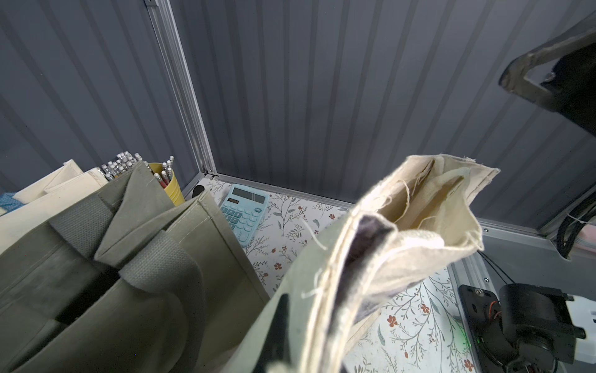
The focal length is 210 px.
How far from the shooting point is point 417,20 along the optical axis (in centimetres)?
36.9

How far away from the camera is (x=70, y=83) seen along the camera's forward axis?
1.074ft

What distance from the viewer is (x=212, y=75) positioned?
52.1cm

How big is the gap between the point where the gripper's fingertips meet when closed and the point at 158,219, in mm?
169

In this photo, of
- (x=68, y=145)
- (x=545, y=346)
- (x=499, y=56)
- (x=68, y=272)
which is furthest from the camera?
(x=499, y=56)

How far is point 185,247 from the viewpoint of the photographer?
0.208m

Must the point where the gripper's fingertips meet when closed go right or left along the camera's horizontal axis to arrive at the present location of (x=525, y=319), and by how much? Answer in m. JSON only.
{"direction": "right", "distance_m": 0.324}

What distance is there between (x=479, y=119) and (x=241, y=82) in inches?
21.25

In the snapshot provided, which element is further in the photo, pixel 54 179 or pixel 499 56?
pixel 499 56

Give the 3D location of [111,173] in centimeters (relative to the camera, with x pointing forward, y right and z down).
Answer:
(38.4, -34.4, -2.2)

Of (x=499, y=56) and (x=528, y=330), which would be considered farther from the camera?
(x=499, y=56)

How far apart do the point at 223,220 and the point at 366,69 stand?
1.308 ft

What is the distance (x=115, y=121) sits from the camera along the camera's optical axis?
0.401 meters

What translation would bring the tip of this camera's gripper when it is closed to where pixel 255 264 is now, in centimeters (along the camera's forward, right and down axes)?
(38.0, -9.7, 11.6)

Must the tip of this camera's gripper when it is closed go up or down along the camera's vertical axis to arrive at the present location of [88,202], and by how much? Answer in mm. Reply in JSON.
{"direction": "up", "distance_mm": 35}

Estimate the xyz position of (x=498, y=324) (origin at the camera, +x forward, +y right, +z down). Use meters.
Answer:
(0.356, 0.342, 0.222)

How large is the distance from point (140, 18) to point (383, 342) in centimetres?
74.9

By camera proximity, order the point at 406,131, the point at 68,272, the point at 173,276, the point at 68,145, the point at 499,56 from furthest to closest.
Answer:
the point at 406,131
the point at 499,56
the point at 68,145
the point at 68,272
the point at 173,276

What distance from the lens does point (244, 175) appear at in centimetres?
71.7

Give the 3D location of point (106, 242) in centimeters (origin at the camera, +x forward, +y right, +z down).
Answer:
(18.8, -17.3, 4.7)

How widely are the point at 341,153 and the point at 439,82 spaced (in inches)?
9.89

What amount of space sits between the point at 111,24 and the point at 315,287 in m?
0.540

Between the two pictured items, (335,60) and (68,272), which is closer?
(68,272)

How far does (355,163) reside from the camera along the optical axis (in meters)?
0.581

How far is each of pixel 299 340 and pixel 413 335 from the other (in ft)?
1.481

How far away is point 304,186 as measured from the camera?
0.683m

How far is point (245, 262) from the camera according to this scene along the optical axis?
0.998ft
